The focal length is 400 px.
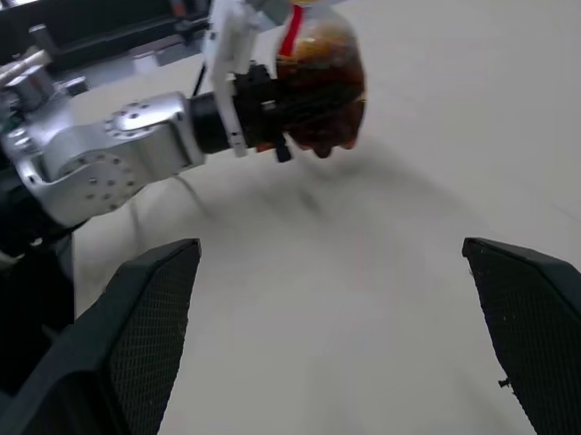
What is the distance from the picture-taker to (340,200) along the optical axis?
36.8 centimetres

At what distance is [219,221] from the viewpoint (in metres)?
0.37

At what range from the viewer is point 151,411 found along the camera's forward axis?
0.07 m

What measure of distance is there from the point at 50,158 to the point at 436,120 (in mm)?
368

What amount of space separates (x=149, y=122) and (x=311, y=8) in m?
0.15

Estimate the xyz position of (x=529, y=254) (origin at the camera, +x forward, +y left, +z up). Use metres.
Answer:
(0.082, -0.050, -0.008)

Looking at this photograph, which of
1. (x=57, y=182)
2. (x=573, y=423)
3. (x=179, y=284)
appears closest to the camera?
(x=573, y=423)

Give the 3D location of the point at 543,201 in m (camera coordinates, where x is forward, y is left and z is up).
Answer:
(0.328, -0.213, 0.014)

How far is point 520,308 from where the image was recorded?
0.262 feet

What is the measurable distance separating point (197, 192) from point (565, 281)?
0.37m

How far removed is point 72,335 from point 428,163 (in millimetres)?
370

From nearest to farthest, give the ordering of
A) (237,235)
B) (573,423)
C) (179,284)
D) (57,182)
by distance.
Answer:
(573,423)
(179,284)
(57,182)
(237,235)

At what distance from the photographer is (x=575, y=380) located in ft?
0.21

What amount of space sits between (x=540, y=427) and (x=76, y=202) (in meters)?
0.31

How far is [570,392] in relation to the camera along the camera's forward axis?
0.07 metres

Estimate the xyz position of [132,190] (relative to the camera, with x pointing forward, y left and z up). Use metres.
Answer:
(0.308, 0.124, 0.022)

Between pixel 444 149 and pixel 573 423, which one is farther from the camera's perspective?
pixel 444 149

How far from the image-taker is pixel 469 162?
14.74 inches

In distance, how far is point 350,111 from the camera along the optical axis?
325 mm

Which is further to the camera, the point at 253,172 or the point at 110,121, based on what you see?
the point at 253,172

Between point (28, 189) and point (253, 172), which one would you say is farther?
point (253, 172)

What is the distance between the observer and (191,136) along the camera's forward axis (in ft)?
1.01
